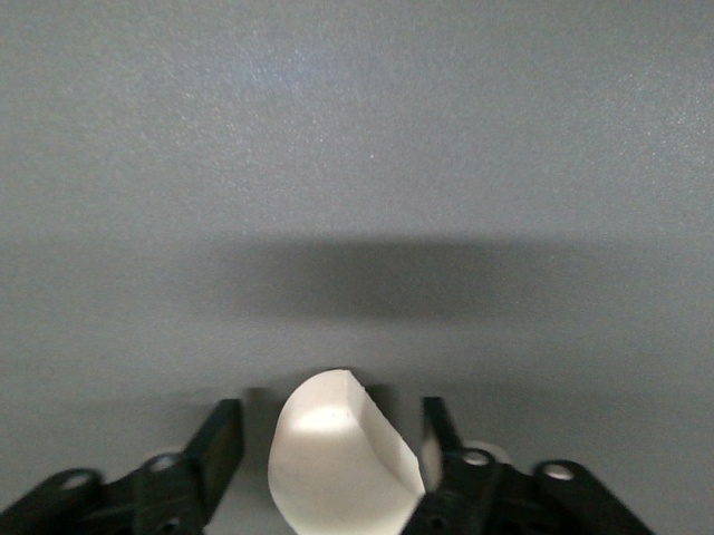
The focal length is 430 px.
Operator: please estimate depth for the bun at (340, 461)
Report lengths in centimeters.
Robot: It's about 12.8 centimeters away.
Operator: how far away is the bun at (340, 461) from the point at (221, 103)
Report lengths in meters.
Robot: Around 0.123 meters, point to point.
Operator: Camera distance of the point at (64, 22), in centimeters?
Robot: Roughly 14.1 centimeters.
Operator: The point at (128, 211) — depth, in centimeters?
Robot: I'd estimate 15.2 centimeters.
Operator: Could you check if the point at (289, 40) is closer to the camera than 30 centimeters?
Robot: yes
